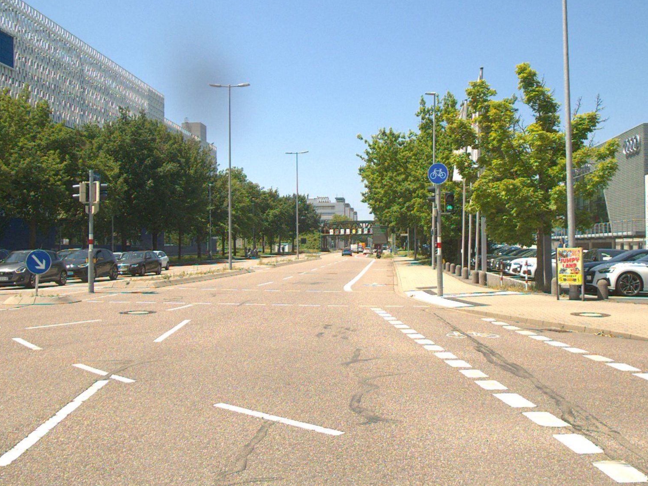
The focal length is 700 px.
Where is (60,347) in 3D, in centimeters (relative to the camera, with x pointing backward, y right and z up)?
(-1016, -382, -144)

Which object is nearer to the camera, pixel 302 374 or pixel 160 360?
pixel 302 374

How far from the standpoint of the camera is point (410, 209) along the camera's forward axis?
49.6m

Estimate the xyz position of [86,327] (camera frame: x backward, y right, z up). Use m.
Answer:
(-12.69, -4.30, -1.46)

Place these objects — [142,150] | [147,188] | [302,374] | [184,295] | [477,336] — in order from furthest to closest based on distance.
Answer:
[142,150] > [147,188] > [184,295] > [477,336] > [302,374]

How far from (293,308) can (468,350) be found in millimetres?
7197

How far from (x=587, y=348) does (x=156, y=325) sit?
24.9ft

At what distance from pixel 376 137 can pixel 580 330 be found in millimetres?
43630

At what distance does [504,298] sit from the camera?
18.2m

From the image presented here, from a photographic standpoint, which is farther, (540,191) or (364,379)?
(540,191)

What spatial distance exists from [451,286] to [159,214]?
193ft

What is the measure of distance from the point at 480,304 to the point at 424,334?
219 inches

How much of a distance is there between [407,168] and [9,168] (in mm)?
28087

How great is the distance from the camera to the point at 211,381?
779cm

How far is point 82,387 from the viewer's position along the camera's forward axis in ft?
24.1

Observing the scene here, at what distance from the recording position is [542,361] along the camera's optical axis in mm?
9034

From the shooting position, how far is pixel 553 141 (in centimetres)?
1959

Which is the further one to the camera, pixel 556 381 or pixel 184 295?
pixel 184 295

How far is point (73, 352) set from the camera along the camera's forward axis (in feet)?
32.0

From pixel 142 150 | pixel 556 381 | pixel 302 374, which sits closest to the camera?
pixel 556 381

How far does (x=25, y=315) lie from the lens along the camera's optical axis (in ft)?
48.2

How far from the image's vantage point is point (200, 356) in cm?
942

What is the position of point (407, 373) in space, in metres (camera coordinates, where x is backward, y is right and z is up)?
(-8.15, 0.97, -1.46)
